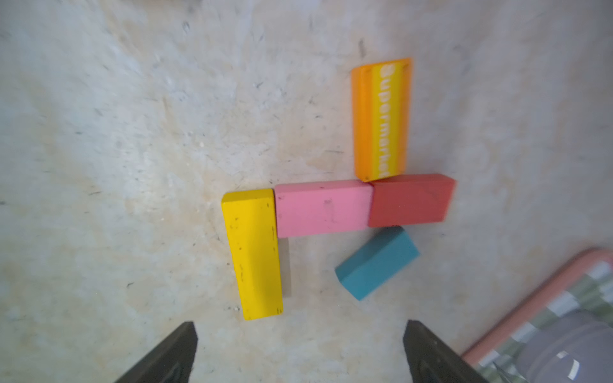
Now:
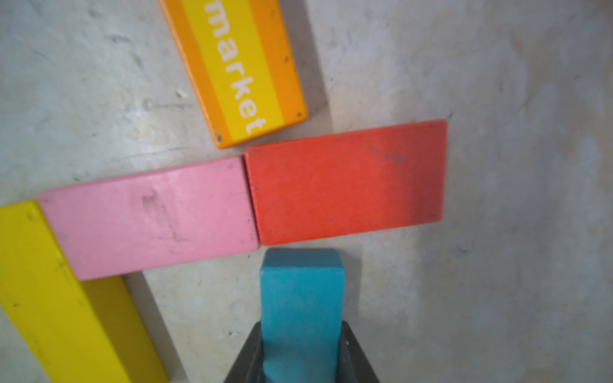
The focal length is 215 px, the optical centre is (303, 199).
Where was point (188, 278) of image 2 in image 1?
[311, 240]
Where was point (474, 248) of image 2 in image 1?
[448, 233]
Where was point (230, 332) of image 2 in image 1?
[323, 270]
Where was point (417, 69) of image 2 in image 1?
[447, 150]
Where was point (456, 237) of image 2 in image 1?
[442, 227]
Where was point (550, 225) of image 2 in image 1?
[481, 224]
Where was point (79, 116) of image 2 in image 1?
[285, 150]
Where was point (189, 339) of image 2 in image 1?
[300, 274]
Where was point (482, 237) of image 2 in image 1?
[453, 228]
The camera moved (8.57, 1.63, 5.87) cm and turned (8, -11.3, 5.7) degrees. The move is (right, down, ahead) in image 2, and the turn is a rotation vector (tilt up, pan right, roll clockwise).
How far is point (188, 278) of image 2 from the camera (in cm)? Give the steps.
In image 1: (311, 240)
Lens distortion: small
Without the rotation = (311, 240) rotated by (-8, 11.3, -5.7) degrees = (361, 271)
Shift in x = 361 - 188 = 173 px
Pixels from centre = 361 - 303 = 58 px
Depth = (focal length · move right - pixels from centre · move ahead) / shift = (215 · 8.57 - 58 · 5.87) / 173 = (1842.55 - 340.46) / 173 = 1502.09 / 173 = 8.7 cm
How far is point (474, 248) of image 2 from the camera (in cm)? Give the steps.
In image 1: (448, 233)
Lens distortion: small
Without the rotation = (448, 233) rotated by (-8, 11.3, -5.7) degrees = (532, 254)
Shift in x = 532 - 474 = 58 px
Pixels from centre = 532 - 303 = 229 px
Depth = (focal length · move right - pixels from centre · move ahead) / shift = (215 · 8.57 - 229 · 5.87) / 58 = (1842.55 - 1344.23) / 58 = 498.32 / 58 = 8.6 cm
